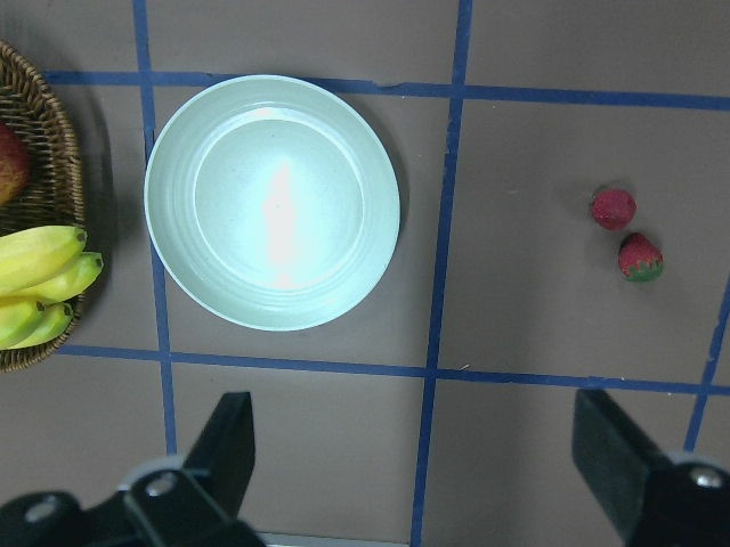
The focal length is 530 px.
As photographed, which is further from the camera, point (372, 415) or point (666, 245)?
point (372, 415)

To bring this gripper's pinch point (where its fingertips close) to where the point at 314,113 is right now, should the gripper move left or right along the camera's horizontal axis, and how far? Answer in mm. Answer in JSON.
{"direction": "left", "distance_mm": 56}

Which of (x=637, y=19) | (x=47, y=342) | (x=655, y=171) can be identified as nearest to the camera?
(x=637, y=19)

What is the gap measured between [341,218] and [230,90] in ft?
0.41

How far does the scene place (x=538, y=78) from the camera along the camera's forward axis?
0.40 meters

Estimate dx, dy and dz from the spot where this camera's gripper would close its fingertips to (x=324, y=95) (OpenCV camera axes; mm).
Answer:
(-47, -166, 226)

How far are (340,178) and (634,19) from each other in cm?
24.3

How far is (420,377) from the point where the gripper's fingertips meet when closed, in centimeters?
32.4

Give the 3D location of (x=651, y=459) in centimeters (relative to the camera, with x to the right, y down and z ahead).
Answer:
(5.6, 3.8, 10.8)

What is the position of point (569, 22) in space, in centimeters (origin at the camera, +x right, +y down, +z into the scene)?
(14.1, -18.1, 38.5)

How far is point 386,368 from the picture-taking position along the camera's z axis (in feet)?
1.56

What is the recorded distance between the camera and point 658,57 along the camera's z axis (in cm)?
38.9

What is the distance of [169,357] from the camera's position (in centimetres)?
48.3

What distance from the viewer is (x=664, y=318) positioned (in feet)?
1.48

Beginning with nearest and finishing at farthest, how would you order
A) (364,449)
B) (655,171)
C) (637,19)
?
(637,19) → (655,171) → (364,449)

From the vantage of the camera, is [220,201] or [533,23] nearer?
[533,23]

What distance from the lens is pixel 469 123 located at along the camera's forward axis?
409 millimetres

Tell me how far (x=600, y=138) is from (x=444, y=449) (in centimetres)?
30.3

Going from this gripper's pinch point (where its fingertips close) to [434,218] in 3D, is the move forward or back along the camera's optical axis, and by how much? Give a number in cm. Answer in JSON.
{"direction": "forward", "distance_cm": 27.4}

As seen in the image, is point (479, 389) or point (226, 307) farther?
point (479, 389)

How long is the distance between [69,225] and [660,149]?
18.36 inches

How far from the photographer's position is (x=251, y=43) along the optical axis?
399mm

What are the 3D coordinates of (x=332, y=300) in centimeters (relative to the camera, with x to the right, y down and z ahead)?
(-3.5, 2.4, 44.4)

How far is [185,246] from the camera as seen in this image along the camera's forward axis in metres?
0.43

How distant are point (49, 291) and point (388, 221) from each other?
255 mm

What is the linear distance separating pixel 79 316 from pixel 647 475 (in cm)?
45.1

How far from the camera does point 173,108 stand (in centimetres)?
41.6
